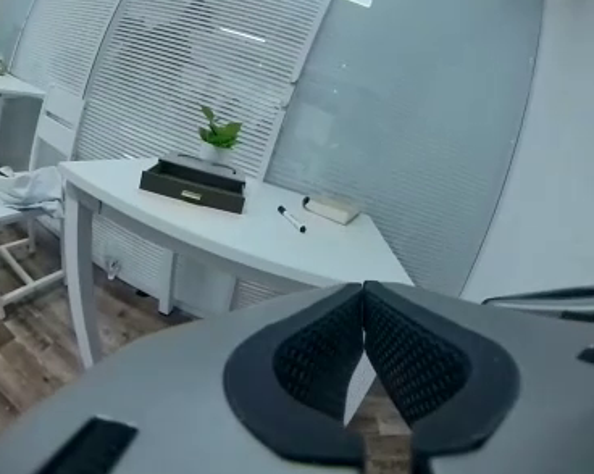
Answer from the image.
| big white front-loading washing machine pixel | can't see any big white front-loading washing machine |
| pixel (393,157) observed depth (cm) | 92.1 |
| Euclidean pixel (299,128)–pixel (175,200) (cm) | 60.5 |
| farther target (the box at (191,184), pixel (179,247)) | box at (191,184) |
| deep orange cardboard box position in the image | not in the image |
